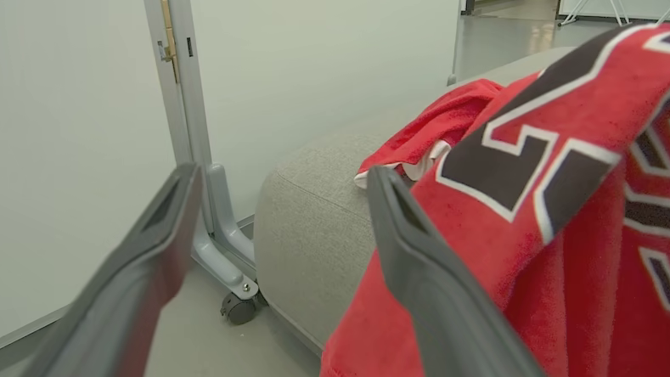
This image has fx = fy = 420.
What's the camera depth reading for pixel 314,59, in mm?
Approximately 948 mm.
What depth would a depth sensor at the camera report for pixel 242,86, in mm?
Approximately 823 mm.
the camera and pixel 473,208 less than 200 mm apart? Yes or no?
Yes.
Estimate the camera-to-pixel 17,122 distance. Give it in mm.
Approximately 546 mm.
